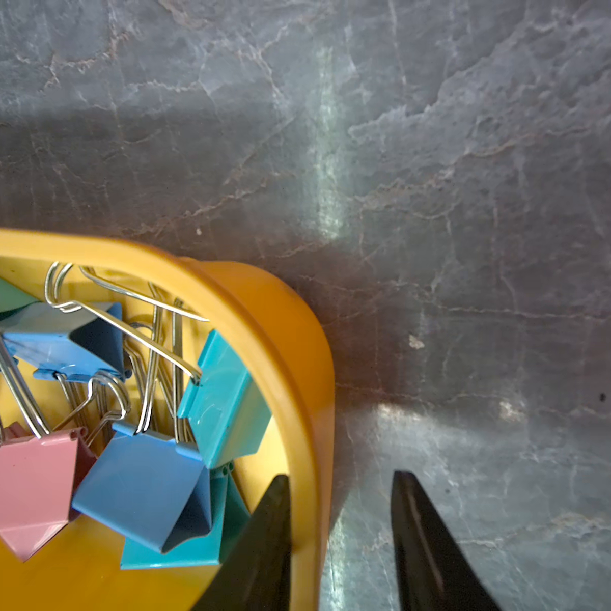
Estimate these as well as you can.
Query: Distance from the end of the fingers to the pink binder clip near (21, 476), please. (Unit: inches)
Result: Roughly 5.4 inches
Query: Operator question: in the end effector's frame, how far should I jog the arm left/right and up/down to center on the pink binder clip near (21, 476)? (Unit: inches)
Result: 5.1 inches to the left, 1.3 inches down
